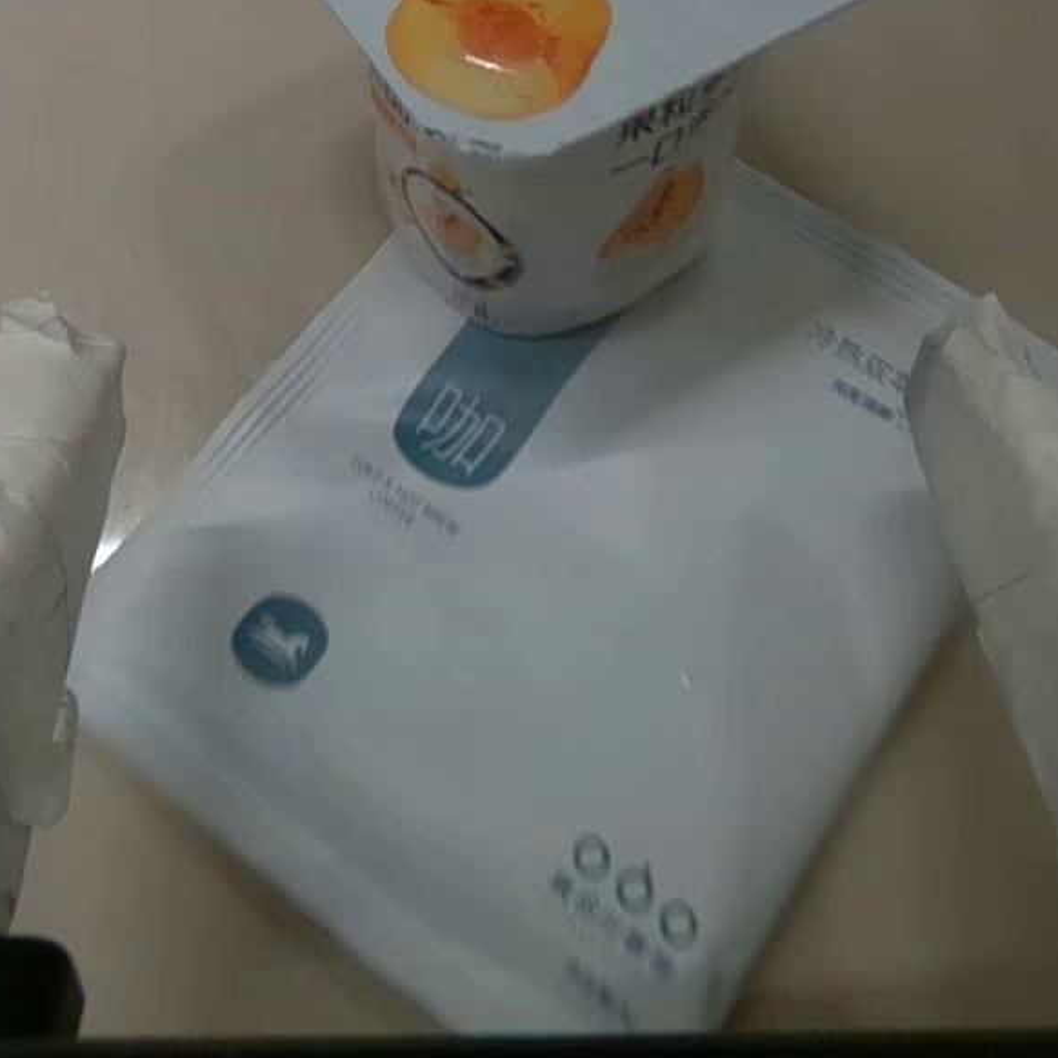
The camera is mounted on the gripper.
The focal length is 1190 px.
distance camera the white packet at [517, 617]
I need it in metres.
Close to 0.145 m.
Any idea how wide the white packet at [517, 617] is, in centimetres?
Probably around 8.9 cm.
